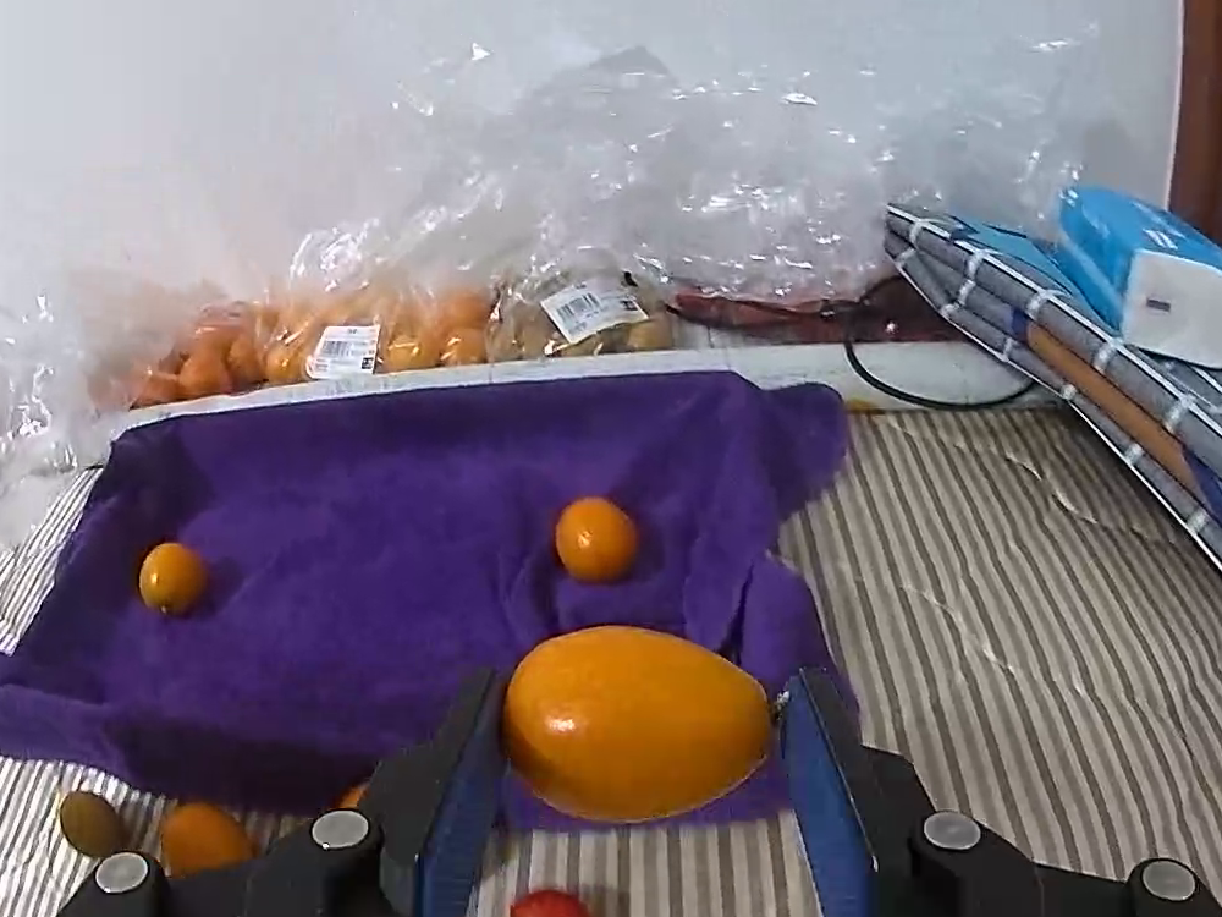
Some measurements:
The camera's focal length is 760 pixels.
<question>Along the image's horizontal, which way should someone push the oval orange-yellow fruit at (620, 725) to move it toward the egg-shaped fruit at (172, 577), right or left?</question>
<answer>Left</answer>
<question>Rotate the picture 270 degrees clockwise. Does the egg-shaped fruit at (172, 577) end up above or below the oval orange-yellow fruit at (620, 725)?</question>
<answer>Below</answer>
